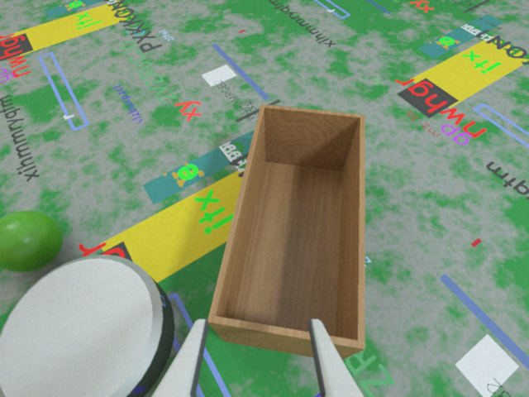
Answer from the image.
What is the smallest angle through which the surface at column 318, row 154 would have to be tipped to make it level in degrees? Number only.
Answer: 90
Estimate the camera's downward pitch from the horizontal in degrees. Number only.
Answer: 58
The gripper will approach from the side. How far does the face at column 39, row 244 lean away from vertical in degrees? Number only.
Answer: 27
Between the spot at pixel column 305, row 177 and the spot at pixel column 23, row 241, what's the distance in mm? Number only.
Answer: 192
